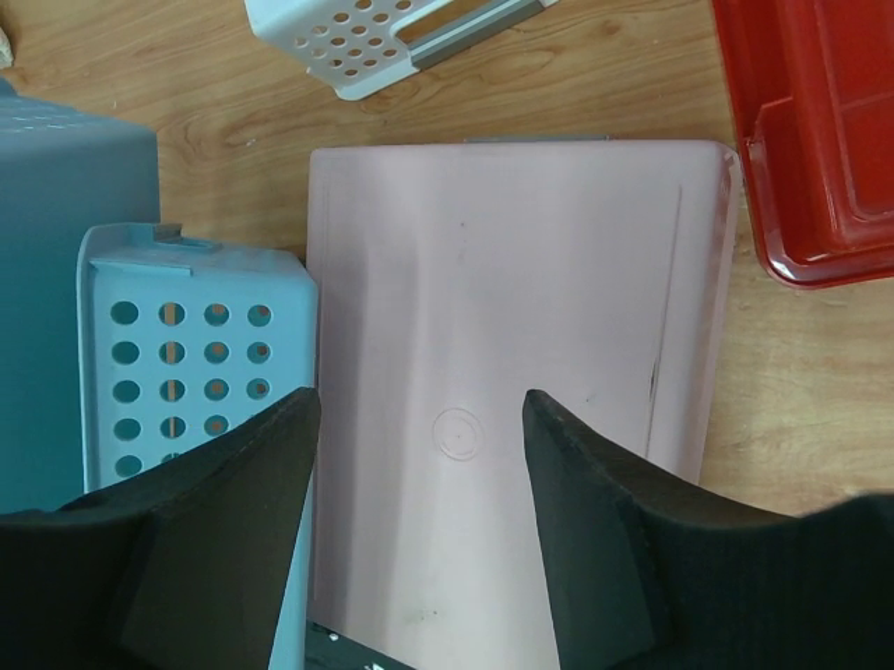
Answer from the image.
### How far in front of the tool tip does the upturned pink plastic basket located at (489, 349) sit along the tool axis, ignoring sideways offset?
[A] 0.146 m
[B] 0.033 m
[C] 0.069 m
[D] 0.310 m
C

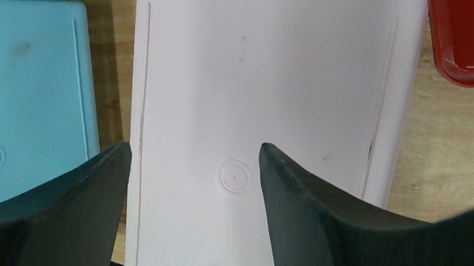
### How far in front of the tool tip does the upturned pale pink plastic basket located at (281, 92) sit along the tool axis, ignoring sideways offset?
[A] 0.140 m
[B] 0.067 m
B

